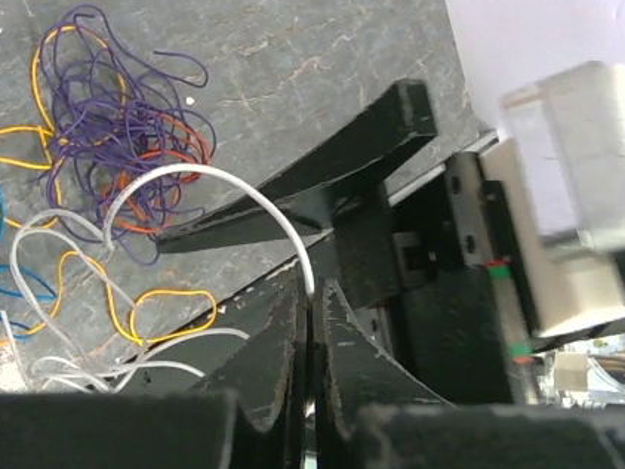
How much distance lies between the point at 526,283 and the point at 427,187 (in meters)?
0.049

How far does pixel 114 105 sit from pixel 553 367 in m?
0.773

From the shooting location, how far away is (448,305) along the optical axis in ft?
0.601

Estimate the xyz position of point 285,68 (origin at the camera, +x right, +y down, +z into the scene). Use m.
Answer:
(-0.024, -0.148, 0.514)

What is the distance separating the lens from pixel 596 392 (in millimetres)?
824

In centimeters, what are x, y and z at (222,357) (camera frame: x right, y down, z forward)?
(-1.4, 2.0, 9.3)

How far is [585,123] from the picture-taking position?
0.124m

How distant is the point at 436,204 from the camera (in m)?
0.195

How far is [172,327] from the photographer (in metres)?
0.412

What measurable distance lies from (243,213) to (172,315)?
22.1 centimetres

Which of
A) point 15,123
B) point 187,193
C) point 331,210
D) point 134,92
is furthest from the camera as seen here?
point 187,193

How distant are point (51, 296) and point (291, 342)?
29.1 centimetres

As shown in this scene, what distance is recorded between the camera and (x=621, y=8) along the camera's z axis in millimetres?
673

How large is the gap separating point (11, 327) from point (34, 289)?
0.025 metres

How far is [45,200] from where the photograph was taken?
0.351 meters

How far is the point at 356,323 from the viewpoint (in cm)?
11.1

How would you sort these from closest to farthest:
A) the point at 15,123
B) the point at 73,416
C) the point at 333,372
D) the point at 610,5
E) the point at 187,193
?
the point at 73,416 → the point at 333,372 → the point at 15,123 → the point at 187,193 → the point at 610,5

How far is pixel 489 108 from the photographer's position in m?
0.815

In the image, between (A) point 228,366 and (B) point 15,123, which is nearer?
(A) point 228,366

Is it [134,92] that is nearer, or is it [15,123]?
[15,123]

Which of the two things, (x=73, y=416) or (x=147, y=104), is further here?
(x=147, y=104)

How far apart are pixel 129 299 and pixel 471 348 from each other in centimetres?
27.1

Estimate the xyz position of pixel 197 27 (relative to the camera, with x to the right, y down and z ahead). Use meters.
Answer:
(-0.089, -0.161, 0.445)
